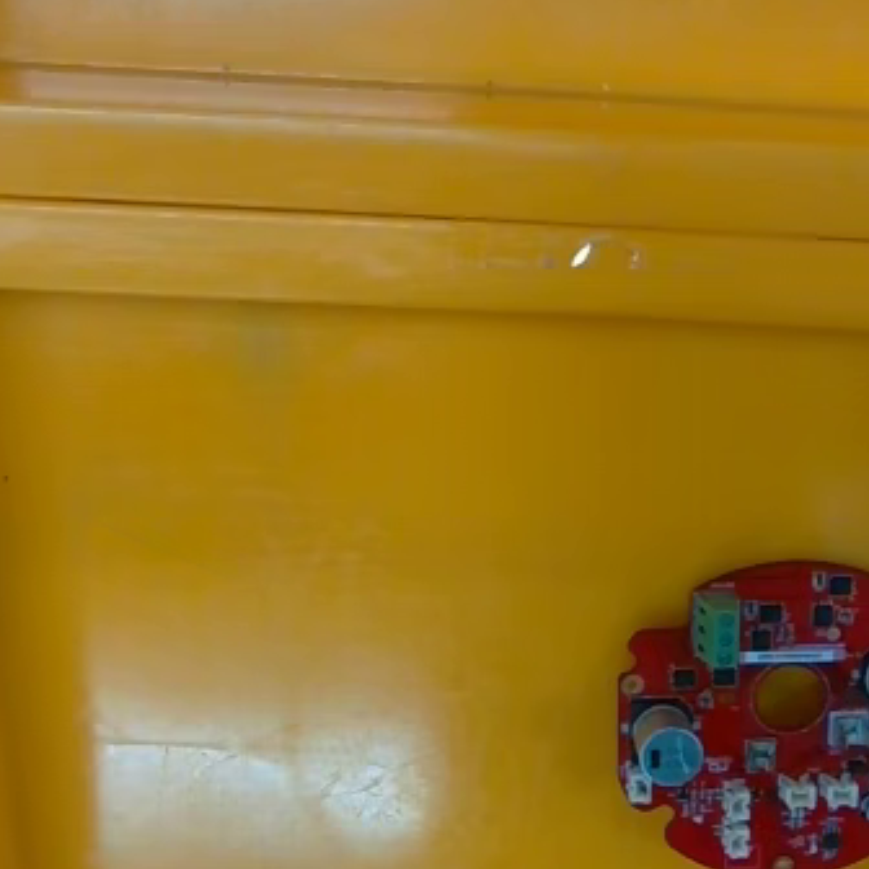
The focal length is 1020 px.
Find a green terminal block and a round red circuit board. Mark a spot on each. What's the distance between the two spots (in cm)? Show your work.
Green terminal block: pixel (715, 624), depth: about 25.5 cm
Round red circuit board: pixel (779, 720), depth: about 27.3 cm
Difference across the image: about 3.5 cm
Depth difference = 27.3 - 25.5 = 1.8 cm
Straight-line distance = sqrt(difference across the image^2 + depth difference^2) = sqrt(3.5^2 + 1.8^2) = 3.9 cm
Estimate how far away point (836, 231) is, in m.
0.170
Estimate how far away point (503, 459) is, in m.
0.251
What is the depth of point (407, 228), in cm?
17.0
